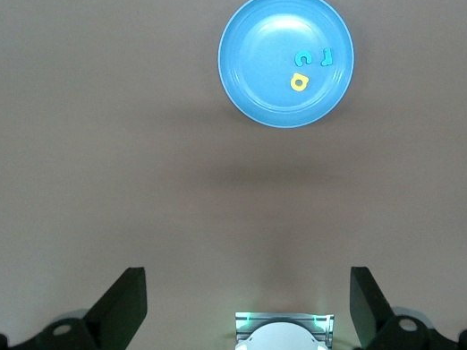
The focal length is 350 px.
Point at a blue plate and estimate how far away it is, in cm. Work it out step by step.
Location: (287, 47)
Edges: (218, 58), (353, 58)
Size in the image = 353 - 218 = 135 px
Physical size ~ 19.6 cm
Depth = focal length * physical size / size in the image = 350 * 19.6 / 135 = 50.8 cm
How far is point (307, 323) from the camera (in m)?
0.691
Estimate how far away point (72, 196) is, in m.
0.603
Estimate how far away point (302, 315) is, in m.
0.684
